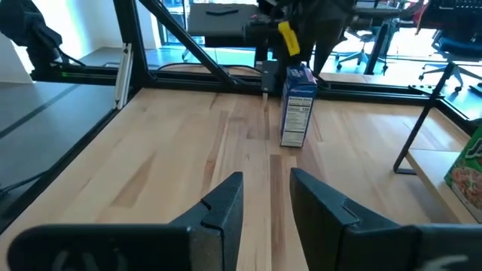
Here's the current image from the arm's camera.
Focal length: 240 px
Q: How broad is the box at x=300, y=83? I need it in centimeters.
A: 4.7 centimetres
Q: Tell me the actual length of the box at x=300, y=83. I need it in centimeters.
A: 13.9 centimetres
